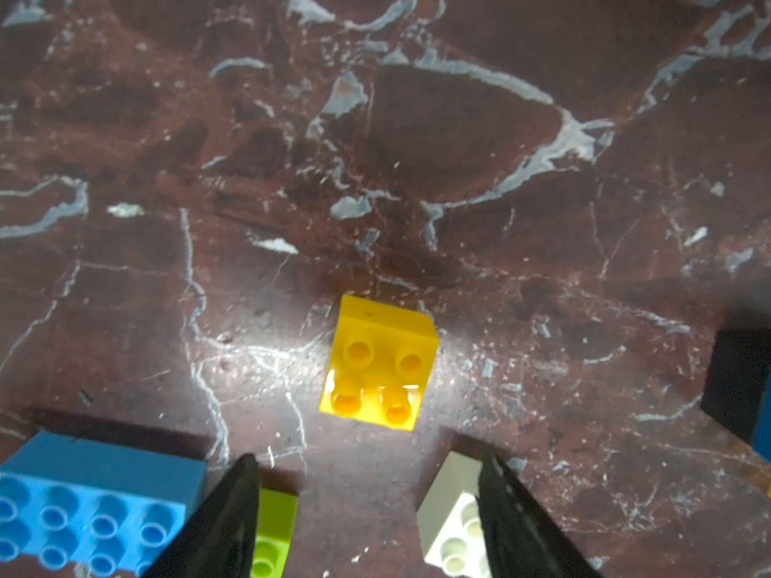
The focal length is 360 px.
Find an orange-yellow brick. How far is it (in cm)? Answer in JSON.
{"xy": [385, 339], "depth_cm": 11.0}
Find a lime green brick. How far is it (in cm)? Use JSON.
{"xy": [278, 506], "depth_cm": 14.1}
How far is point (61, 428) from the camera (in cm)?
13.8
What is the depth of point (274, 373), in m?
0.133
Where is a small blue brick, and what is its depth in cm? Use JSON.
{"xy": [96, 504], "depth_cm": 12.2}
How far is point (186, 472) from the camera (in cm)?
13.6
